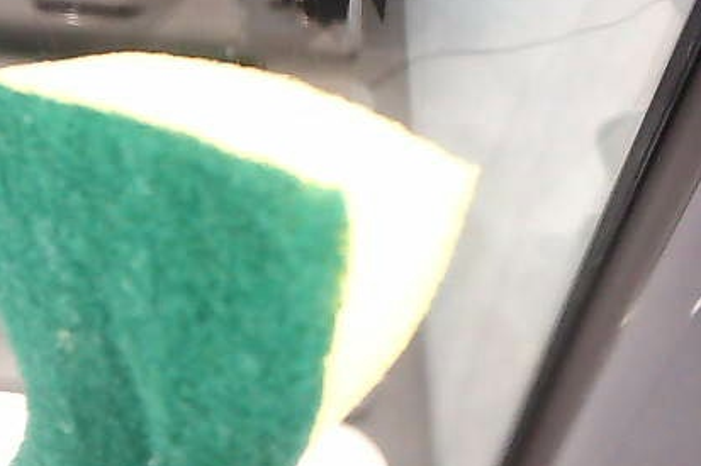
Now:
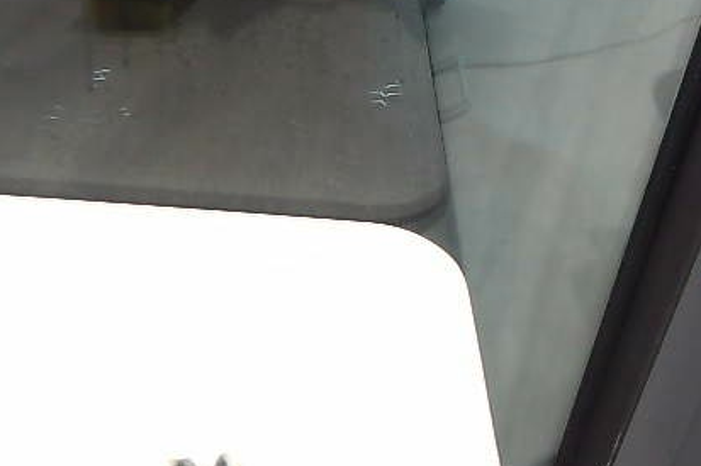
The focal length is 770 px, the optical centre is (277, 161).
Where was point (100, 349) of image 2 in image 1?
out of view
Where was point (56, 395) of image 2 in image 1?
out of view
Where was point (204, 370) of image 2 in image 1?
out of view
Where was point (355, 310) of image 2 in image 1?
out of view
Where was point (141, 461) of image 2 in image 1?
out of view
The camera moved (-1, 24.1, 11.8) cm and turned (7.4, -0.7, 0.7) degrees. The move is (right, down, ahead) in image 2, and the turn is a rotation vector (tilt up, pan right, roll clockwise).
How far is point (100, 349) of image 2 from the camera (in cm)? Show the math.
Match in image 1: out of view, so can't triangulate
Estimated depth ≈ 33.7 cm
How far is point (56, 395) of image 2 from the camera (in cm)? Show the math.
Match in image 1: out of view, so can't triangulate
Estimated depth ≈ 31.6 cm
